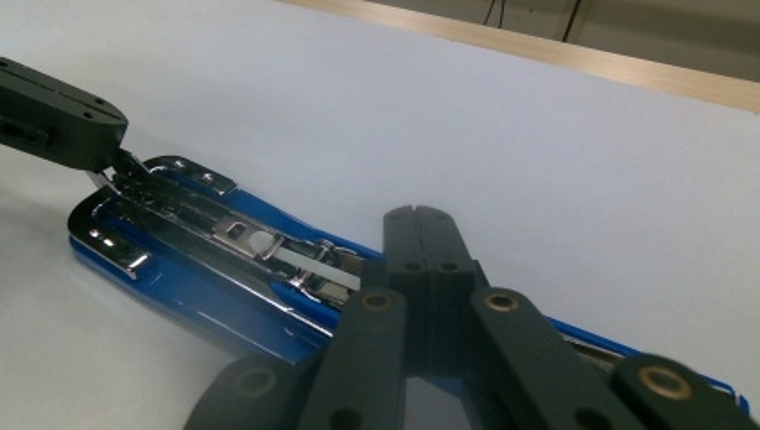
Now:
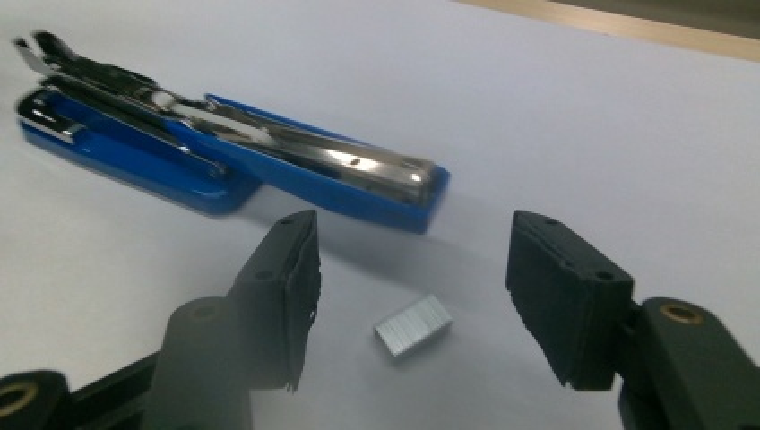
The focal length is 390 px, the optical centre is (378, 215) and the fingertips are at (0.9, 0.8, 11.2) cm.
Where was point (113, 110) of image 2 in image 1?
[194, 248]
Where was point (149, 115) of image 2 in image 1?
[244, 263]
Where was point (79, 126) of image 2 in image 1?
[141, 253]
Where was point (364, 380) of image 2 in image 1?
out of view
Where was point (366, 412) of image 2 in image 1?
out of view
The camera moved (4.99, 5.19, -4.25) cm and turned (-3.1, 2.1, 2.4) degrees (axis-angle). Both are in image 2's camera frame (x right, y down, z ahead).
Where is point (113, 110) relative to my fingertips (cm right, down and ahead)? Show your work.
Same point in image 1: (194, 248)
Lens distortion: small
With the camera's turn undone = (194, 248) rotated by (3.1, -2.1, -2.4) degrees = (178, 235)
Disparity in y = 235 - 110 = 125 px
Pixels from centre = 235 - 215 = 20 px
Depth = (focal length * move down - pixels from centre * move ahead) / disparity = (390 * 5.19 - 20 * (-4.25)) / 125 = (2024.1 - (-85)) / 125 = 2109.1 / 125 = 16.9 cm
Right of the camera = (x - centre x) * depth / focal length = (113 - 378) * 16.9 / 390 = -11.5 cm
Down from the camera = (y - centre y) * depth / focal length = (110 - 215) * 16.9 / 390 = -4.5 cm
From the fingertips = (right, down, depth) - fingertips = (-11.5, -4.5, 16.9) - (0.9, 0.8, 11.2) = (-12.4, -5.3, 5.7) cm
Would closing now pinch that exact spot? no
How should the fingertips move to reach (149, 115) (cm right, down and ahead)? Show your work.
Same point in image 1: (244, 263)
Lens distortion: small
With the camera's turn undone = (244, 263) rotated by (3.1, -2.1, -2.4) degrees = (230, 248)
Disparity in y = 248 - 115 = 133 px
Pixels from centre = 248 - 215 = 33 px
Depth = (focal length * move down - pixels from centre * move ahead) / disparity = (390 * 5.19 - 33 * (-4.25)) / 133 = (2024.1 - (-140.25)) / 133 = 2164.35 / 133 = 16.3 cm
Right of the camera = (x - centre x) * depth / focal length = (149 - 378) * 16.3 / 390 = -9.6 cm
Down from the camera = (y - centre y) * depth / focal length = (115 - 215) * 16.3 / 390 = -4.2 cm
From the fingertips = (right, down, depth) - fingertips = (-9.6, -4.2, 16.3) - (0.9, 0.8, 11.2) = (-10.5, -5.0, 5.1) cm
Would closing now pinch that exact spot? no
